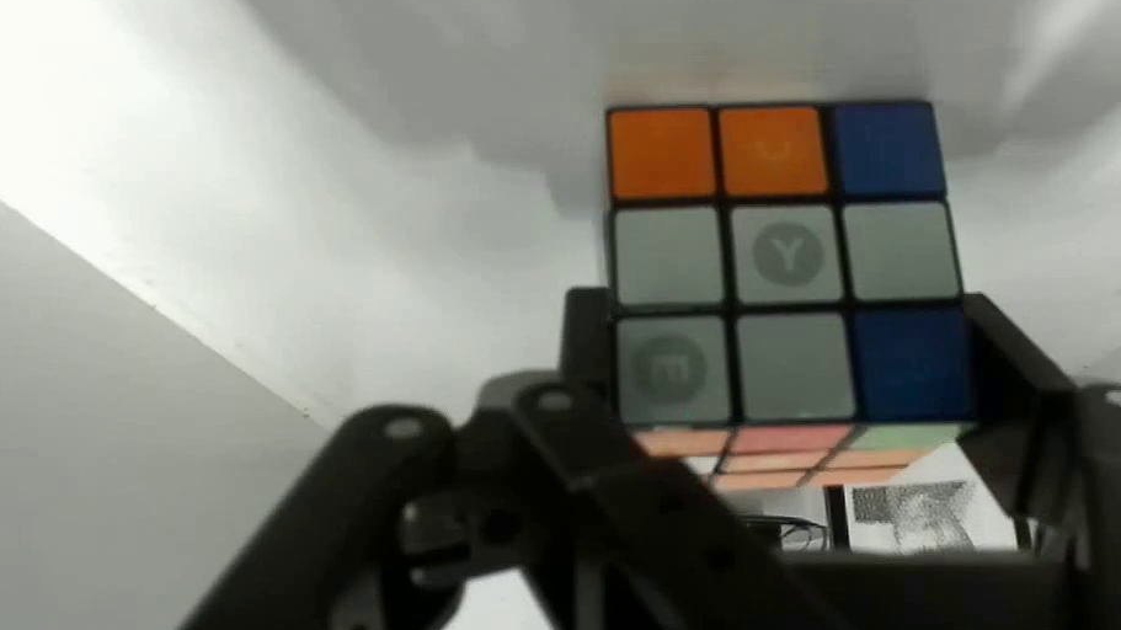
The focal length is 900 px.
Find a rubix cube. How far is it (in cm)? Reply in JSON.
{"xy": [786, 316], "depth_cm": 14.5}
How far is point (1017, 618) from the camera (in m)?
0.09
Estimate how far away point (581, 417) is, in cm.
11.6
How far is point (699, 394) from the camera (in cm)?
14.2
